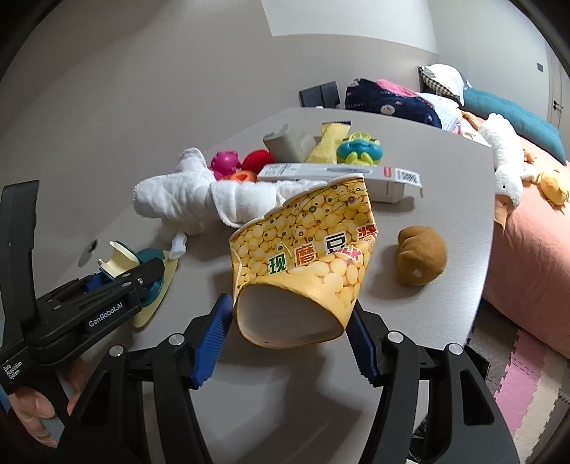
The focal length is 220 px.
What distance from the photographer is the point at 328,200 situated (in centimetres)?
11.5

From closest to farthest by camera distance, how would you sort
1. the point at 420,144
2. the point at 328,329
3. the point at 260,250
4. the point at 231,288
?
the point at 328,329 → the point at 260,250 → the point at 231,288 → the point at 420,144

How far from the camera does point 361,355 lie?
2.96 inches

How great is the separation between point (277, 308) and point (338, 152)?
206 millimetres

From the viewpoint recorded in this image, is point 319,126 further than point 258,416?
Yes

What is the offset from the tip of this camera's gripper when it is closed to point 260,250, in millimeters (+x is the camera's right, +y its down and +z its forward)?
(-17, -31, 4)

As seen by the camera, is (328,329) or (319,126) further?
(319,126)

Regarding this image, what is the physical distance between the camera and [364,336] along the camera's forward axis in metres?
0.077

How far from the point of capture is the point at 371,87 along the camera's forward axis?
0.508m

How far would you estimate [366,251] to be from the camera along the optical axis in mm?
100

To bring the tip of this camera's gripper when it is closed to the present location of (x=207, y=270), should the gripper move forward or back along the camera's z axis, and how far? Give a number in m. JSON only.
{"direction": "forward", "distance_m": 0.058}

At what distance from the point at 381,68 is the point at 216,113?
2.831ft

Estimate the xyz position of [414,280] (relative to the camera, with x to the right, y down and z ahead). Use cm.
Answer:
(8.4, 2.6, 12.4)

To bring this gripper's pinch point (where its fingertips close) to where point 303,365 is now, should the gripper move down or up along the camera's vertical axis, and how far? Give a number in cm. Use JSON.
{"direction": "down", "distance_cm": 3.9}

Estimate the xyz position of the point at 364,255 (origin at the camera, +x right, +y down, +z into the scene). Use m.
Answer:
(0.037, 0.007, 0.098)

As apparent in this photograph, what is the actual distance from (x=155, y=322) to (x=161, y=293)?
0.027 meters

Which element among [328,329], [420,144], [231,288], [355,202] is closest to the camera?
[328,329]

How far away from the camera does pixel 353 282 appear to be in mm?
90

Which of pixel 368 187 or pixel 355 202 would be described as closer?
pixel 355 202

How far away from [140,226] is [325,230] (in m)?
0.292

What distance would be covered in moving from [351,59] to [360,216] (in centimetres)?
82.9

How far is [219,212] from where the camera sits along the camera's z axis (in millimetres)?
164

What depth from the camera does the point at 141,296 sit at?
152 mm

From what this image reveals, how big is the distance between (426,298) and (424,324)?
0.019 metres

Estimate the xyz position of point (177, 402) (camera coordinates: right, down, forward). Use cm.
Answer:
(-3.1, 4.5, 4.3)

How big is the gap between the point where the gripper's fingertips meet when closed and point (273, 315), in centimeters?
3.5

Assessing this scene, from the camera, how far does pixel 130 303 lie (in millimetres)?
120
